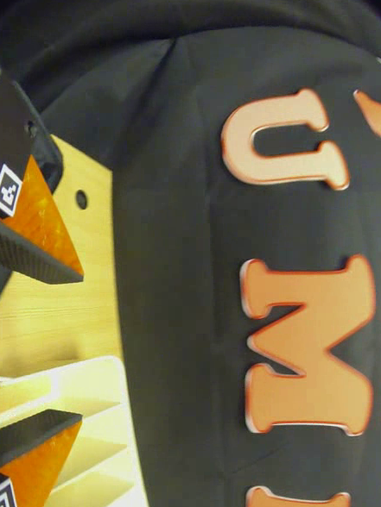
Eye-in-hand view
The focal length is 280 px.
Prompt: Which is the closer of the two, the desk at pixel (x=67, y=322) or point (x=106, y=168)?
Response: The desk at pixel (x=67, y=322).

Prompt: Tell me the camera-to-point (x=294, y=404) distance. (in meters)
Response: 0.46 m.

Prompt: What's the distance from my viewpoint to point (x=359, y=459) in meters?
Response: 0.38 m.

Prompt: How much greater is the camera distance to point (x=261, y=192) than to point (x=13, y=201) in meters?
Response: 0.52 m.

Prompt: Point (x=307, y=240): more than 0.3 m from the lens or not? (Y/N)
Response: Y.

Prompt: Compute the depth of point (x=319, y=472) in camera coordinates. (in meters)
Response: 0.41 m.

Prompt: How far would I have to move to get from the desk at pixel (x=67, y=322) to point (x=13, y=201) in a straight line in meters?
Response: 0.56 m.

